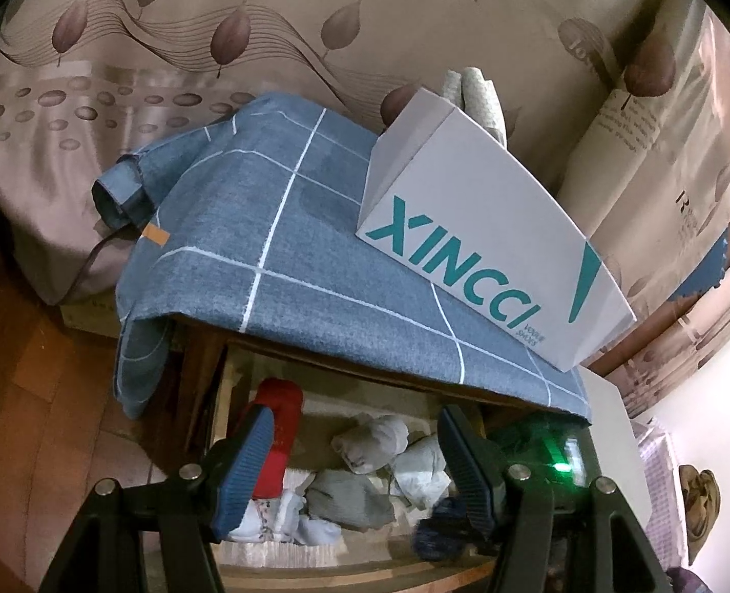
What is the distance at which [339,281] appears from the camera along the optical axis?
6.88 inches

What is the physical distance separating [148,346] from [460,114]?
0.237m

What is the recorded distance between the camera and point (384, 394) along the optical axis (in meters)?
0.439

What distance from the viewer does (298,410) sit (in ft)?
1.002

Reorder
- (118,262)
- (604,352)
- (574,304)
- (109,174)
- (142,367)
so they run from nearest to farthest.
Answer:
(142,367)
(574,304)
(109,174)
(118,262)
(604,352)

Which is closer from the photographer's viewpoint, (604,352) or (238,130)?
(238,130)

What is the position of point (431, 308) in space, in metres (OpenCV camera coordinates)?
(0.046, 0.008, 0.214)

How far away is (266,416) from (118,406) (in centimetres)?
52.1

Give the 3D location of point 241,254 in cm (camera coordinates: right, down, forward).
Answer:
(-6.1, -2.2, 14.8)

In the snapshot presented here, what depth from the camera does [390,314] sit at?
178mm

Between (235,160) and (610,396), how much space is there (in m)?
0.819

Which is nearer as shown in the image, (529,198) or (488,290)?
(529,198)

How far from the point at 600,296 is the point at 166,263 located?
0.322 metres

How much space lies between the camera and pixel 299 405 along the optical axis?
310 mm

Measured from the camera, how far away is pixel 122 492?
5.4cm

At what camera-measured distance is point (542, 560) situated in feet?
0.126

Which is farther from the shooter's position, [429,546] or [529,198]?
[429,546]

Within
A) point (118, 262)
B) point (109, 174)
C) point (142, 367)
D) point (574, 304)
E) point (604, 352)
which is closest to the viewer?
point (142, 367)

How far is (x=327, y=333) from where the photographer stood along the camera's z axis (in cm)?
14.3

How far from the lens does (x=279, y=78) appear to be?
38.3 cm

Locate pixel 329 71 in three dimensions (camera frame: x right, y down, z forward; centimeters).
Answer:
(-5.1, -35.2, 39.4)

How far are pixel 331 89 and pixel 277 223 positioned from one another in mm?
375

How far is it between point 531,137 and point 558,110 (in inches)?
2.94
